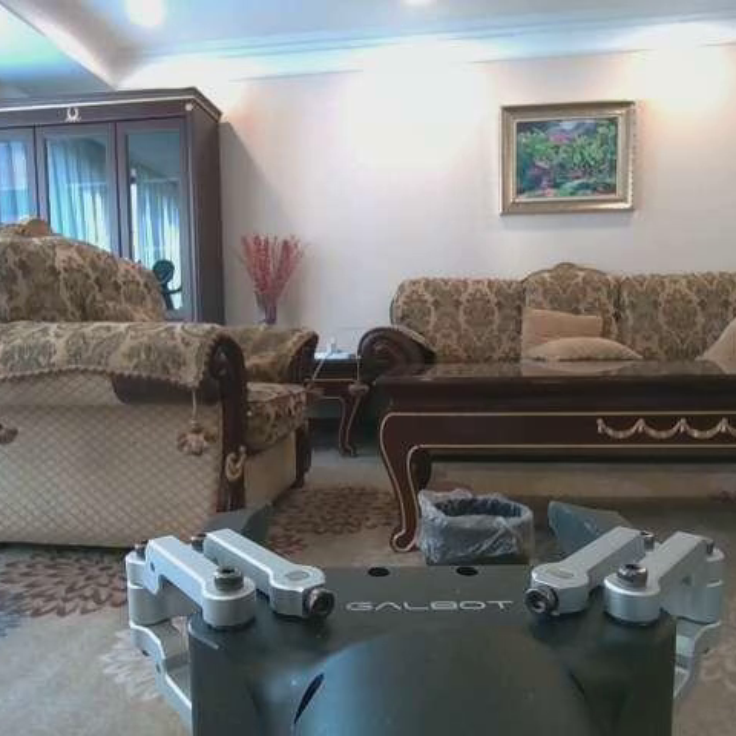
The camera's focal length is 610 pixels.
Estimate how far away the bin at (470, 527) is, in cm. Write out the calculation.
Real size: about 23.1 cm
Edges: (419, 527), (534, 527)
Apparent size = 534 - 419 = 115 px
Depth = focal length * real size / apparent size = 610 * 23.1 / 115 = 122.5 cm
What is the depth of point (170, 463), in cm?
168.2
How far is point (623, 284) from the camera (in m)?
3.489
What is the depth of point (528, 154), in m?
3.736
